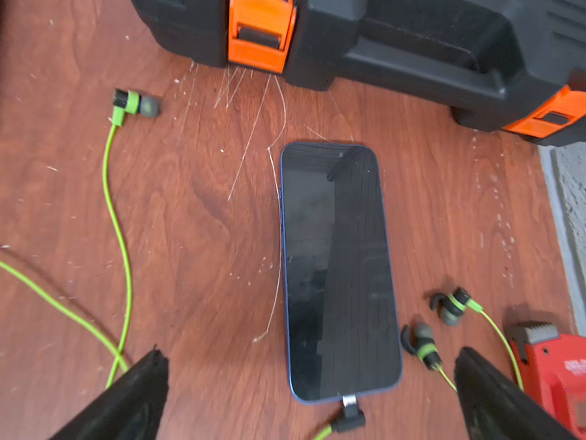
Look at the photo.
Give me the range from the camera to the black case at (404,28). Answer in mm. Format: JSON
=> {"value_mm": 184}
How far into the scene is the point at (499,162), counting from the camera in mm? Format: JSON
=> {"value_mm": 242}
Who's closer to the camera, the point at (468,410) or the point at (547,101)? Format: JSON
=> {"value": "point at (468,410)"}
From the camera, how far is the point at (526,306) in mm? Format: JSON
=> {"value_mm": 217}
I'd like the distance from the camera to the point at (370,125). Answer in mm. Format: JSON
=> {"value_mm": 217}
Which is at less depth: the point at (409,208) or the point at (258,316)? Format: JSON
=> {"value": "point at (258,316)"}
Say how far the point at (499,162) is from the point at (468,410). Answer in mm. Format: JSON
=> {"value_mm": 224}
